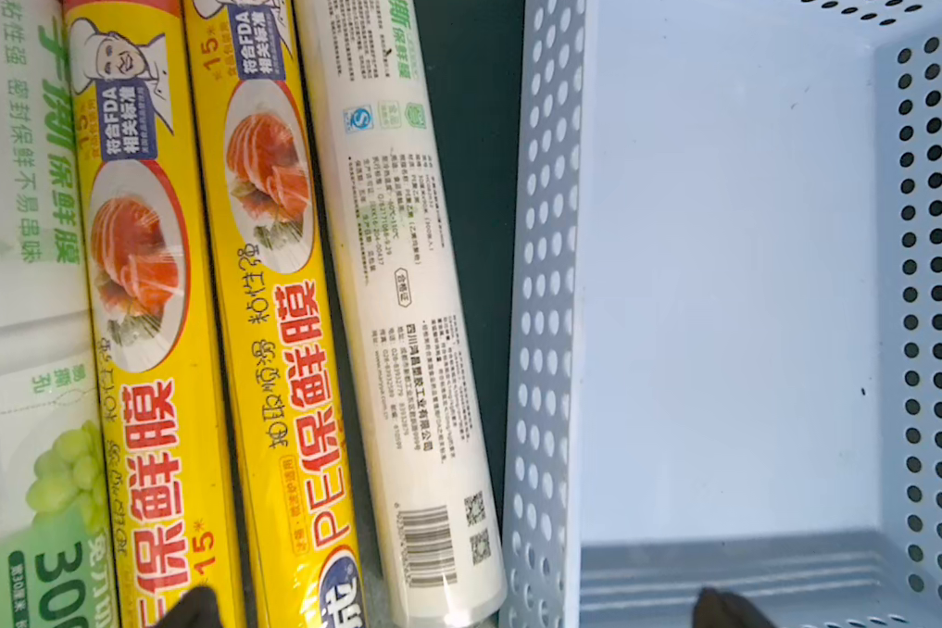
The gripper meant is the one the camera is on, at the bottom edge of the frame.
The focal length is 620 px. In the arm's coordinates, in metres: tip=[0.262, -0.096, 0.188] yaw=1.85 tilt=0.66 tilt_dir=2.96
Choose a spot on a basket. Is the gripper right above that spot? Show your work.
Basket: pixel (734, 277)
Where the gripper would land: (342, 464)
Offset right in the picture ≈ 0.205 m
Offset up in the picture ≈ 0.074 m
Picture right, in the arm's axes = (cos(yaw), sin(yaw)) = (cos(1.85), sin(1.85)) = (-0.276, 0.961)
Picture up, in the arm's axes = (-sin(yaw), cos(yaw)) = (-0.961, -0.276)
Move = offset right × picture right + offset up × picture up = 0.205 × (-0.276, 0.961) + 0.074 × (-0.961, -0.276) = (-0.128, 0.177) m
Target = tip + move = (0.262, -0.096) + (-0.128, 0.177) = (0.134, 0.081) m
Length of the move = √((-0.128)² + 0.177²) = 0.218 m
Lined up (within 0.02 m)? 0.218 ≥ 0.02, so no
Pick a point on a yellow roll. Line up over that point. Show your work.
Yellow roll: pixel (270, 277)
Where the gripper would land: (342, 464)
Offset right in the picture ≈ -0.028 m
Offset up in the picture ≈ 0.063 m
Picture right, in the arm's axes = (cos(yaw), sin(yaw)) = (cos(1.85), sin(1.85)) = (-0.276, 0.961)
Picture up, in the arm's axes = (-sin(yaw), cos(yaw)) = (-0.961, -0.276)
Move = offset right × picture right + offset up × picture up = -0.028 × (-0.276, 0.961) + 0.063 × (-0.961, -0.276) = (-0.053, -0.044) m
Target = tip + move = (0.262, -0.096) + (-0.053, -0.044) = (0.209, -0.140) m
Length of the move = √((-0.053)² + (-0.044)²) = 0.069 m
Lined up already (within 0.02 m)? 0.069 ≥ 0.02, so no
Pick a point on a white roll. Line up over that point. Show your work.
White roll: pixel (387, 200)
Where the gripper would land: (342, 464)
Offset right in the picture ≈ 0.013 m
Offset up in the picture ≈ 0.091 m
Picture right, in the arm's axes = (cos(yaw), sin(yaw)) = (cos(1.85), sin(1.85)) = (-0.276, 0.961)
Picture up, in the arm's axes = (-sin(yaw), cos(yaw)) = (-0.961, -0.276)
Move = offset right × picture right + offset up × picture up = 0.013 × (-0.276, 0.961) + 0.091 × (-0.961, -0.276) = (-0.091, -0.013) m
Target = tip + move = (0.262, -0.096) + (-0.091, -0.013) = (0.171, -0.109) m
Length of the move = √((-0.091)² + (-0.013)²) = 0.092 m
Lined up already (within 0.02 m)? 0.092 ≥ 0.02, so no
